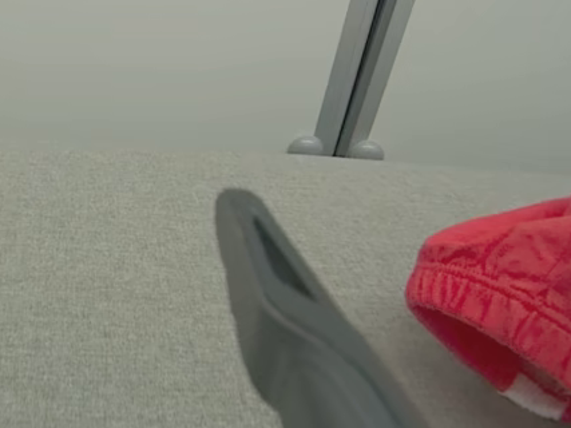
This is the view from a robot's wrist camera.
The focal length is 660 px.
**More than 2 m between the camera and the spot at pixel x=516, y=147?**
no

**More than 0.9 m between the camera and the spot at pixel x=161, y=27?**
no

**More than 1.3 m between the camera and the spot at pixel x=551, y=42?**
no

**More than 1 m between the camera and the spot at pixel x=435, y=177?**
no

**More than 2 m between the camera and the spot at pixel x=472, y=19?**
no

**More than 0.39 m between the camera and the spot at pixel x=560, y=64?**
yes

